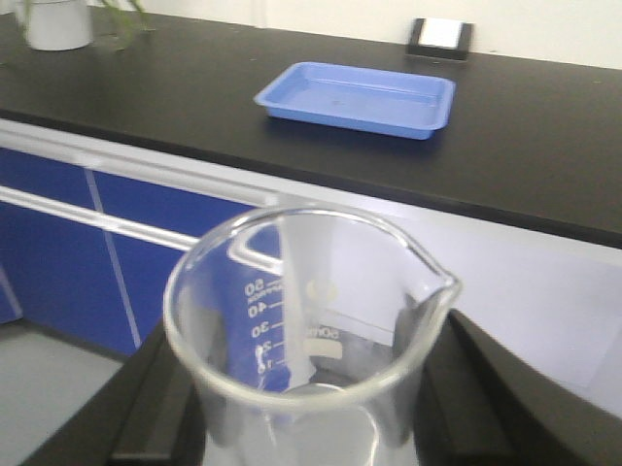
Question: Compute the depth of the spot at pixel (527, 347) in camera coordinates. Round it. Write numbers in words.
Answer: forty-eight inches

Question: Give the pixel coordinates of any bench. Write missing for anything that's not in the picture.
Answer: (544, 127)

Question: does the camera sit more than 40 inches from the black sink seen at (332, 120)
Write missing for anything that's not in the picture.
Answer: missing

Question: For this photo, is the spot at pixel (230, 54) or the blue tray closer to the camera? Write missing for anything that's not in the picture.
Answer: the blue tray

